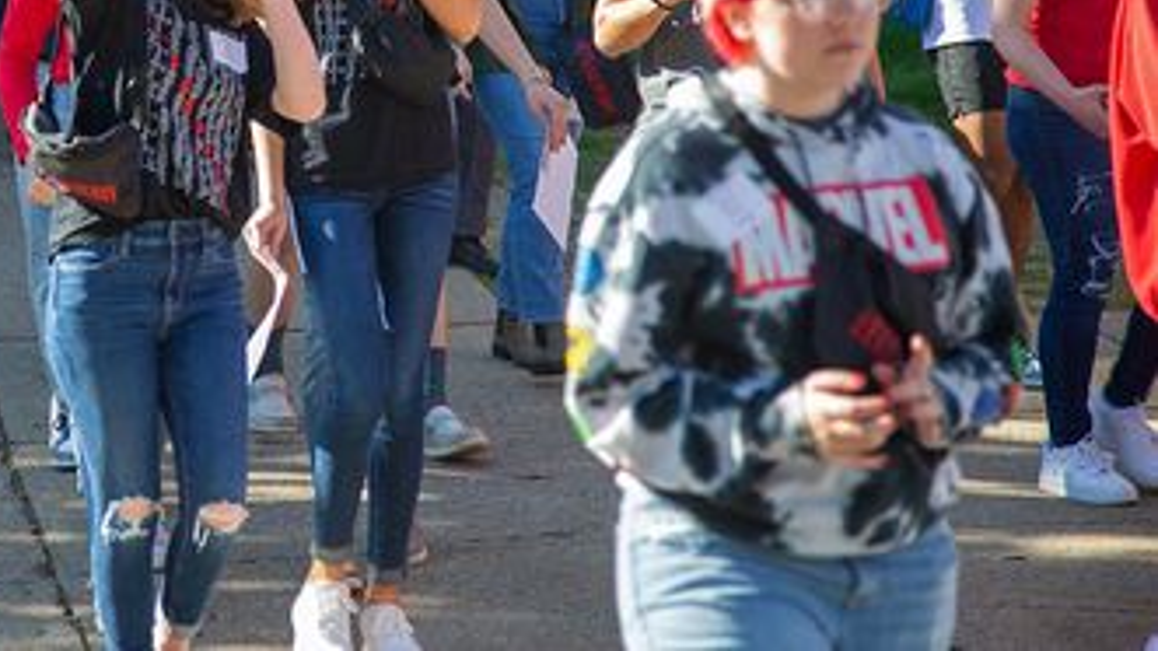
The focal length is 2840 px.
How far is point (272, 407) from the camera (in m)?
7.863
